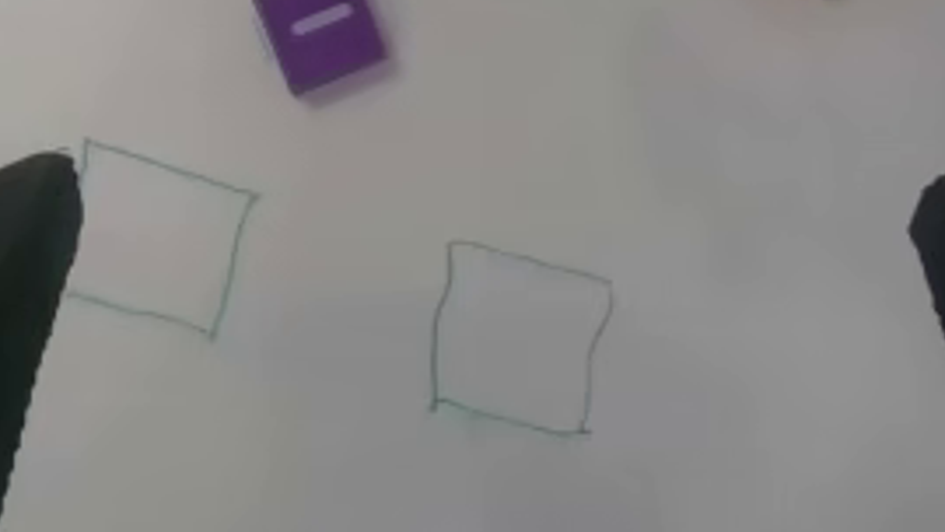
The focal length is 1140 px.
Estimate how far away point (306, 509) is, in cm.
33.0
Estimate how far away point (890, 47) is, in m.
0.34
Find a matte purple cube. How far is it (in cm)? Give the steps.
Location: (320, 22)
Endpoints: (274, 45), (364, 6)
Size in pixels = sqrt((364 - 274)^2 + (45 - 6)^2) = 98 px
Physical size ≈ 2.8 cm
Depth = focal length * physical size / size in pixels = 1140 * 2.8 / 98 = 32.6 cm
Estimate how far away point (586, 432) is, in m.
0.34
